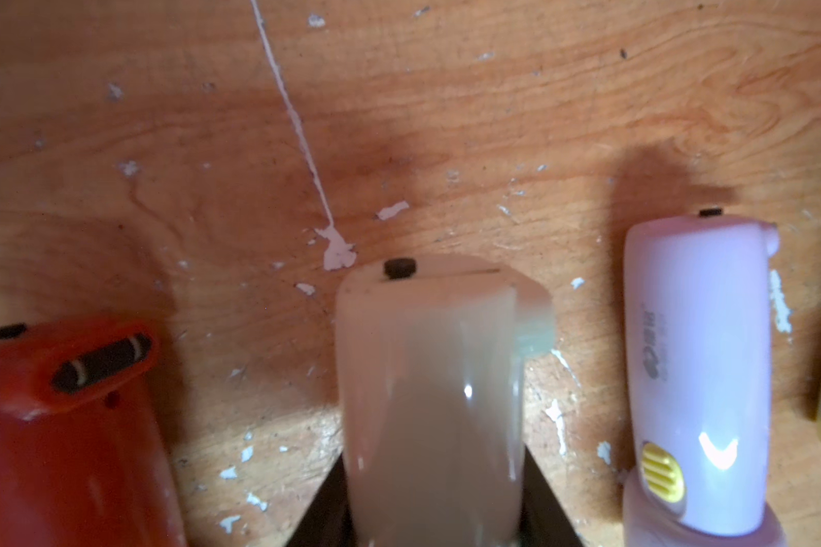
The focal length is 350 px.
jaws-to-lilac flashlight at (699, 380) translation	right 77 mm, up 14 mm, forward 13 mm
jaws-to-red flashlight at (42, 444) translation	left 81 mm, up 25 mm, back 15 mm
